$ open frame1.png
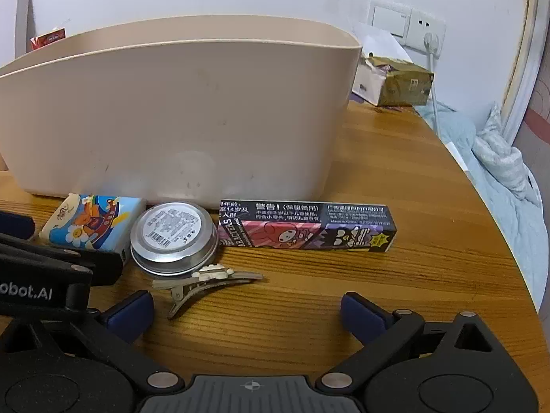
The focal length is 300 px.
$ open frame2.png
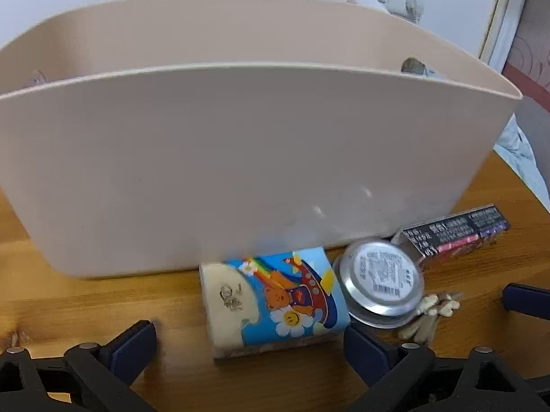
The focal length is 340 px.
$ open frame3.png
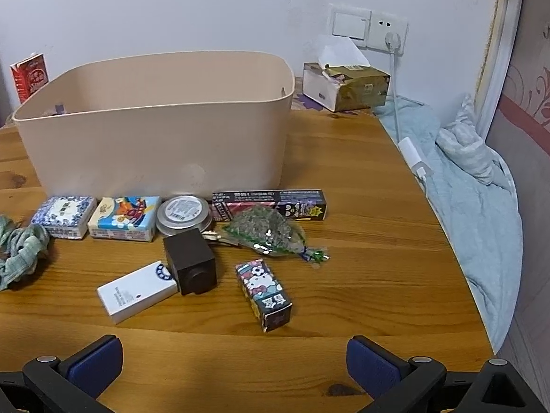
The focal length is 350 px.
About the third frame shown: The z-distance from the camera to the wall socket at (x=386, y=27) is 573 millimetres.
